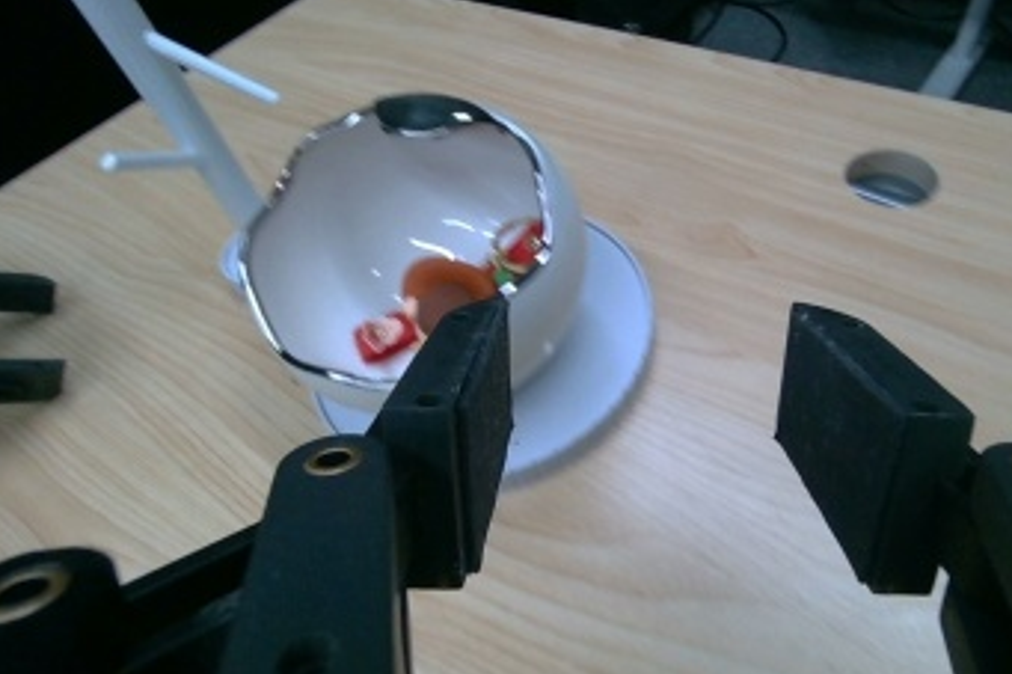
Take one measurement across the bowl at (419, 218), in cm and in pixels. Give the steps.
True size ≈ 13.4 cm
Edges: (241, 280), (579, 217)
Size in pixels = √((579 − 241)² + (280 − 217)²) = 344 px
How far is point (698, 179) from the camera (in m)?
0.381
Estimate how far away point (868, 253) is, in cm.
33.1
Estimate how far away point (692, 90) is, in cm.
43.5
